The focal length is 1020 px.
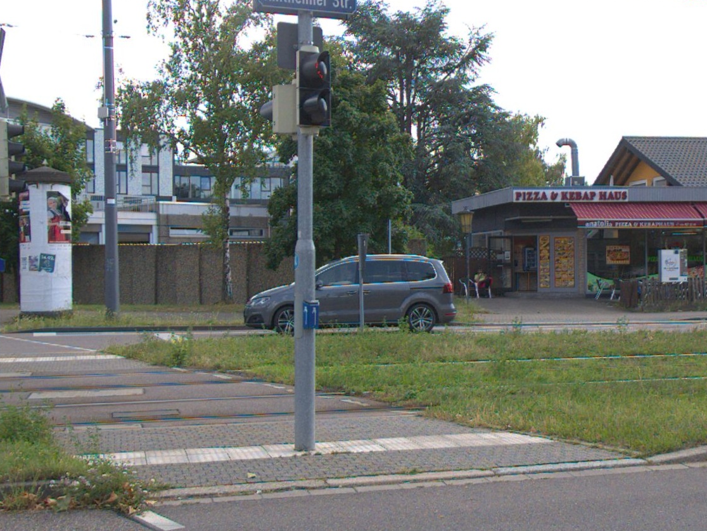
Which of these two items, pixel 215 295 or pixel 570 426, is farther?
pixel 215 295

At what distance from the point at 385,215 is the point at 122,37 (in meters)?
11.1

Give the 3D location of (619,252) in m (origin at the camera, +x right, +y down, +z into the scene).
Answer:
(10.03, -0.47, 38.05)

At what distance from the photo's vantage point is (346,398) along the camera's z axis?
11264 millimetres

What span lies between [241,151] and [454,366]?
22.2 m

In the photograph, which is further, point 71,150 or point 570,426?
point 71,150

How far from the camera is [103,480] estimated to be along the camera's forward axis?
20.8 ft

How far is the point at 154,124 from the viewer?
36042 mm

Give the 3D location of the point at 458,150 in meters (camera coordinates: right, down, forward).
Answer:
(6.24, -6.56, 60.70)

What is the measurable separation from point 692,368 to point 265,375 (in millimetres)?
5912

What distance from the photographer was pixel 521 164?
65.6 m

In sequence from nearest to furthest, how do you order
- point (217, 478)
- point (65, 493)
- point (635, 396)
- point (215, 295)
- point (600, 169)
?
point (65, 493), point (217, 478), point (635, 396), point (215, 295), point (600, 169)

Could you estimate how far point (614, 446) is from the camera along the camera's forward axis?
25.7ft

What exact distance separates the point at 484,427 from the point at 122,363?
8.45m

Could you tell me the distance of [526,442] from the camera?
8.17 metres

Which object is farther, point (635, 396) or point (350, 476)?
point (635, 396)

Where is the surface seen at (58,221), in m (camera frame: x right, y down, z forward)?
(-8.55, -1.22, 30.50)

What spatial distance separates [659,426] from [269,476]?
3351 millimetres

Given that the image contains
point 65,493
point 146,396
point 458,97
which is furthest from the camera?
point 458,97

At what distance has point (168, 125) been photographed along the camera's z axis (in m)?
36.1

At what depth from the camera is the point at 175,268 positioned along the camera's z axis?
4150cm

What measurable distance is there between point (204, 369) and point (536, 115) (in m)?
64.2

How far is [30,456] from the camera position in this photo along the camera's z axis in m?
6.84
